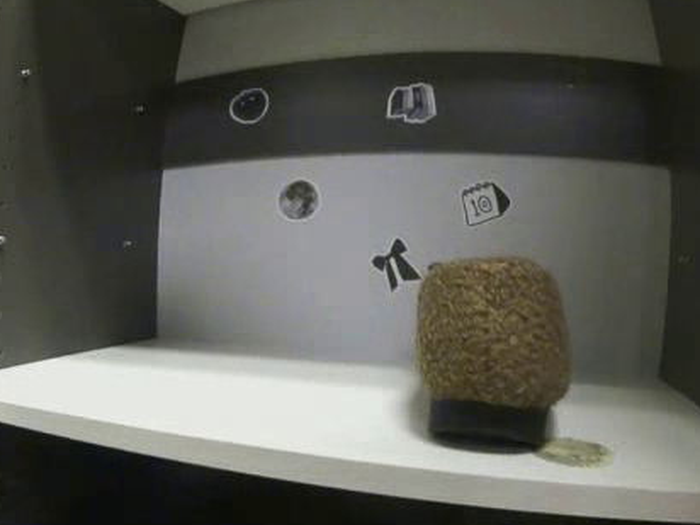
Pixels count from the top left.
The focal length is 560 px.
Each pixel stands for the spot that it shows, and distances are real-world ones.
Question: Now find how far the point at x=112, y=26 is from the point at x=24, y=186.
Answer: About 8.6 in, straight-line.

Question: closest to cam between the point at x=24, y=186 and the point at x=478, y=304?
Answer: the point at x=478, y=304

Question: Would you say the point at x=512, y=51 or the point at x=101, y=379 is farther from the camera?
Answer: My answer is the point at x=512, y=51.

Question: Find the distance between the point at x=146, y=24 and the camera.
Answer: Approximately 20.1 in.

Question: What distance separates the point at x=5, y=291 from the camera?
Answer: About 14.2 in from the camera.

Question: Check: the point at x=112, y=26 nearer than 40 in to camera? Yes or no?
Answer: Yes.

